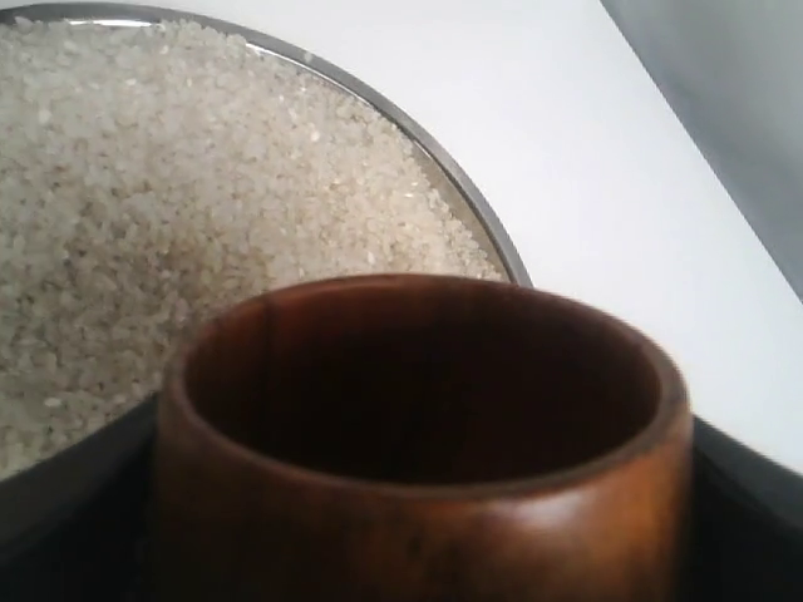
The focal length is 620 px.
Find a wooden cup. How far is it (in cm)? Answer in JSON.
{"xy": [420, 502], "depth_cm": 6.2}
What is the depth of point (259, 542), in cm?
6.7
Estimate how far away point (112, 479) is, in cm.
8.0
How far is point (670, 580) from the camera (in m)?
0.080
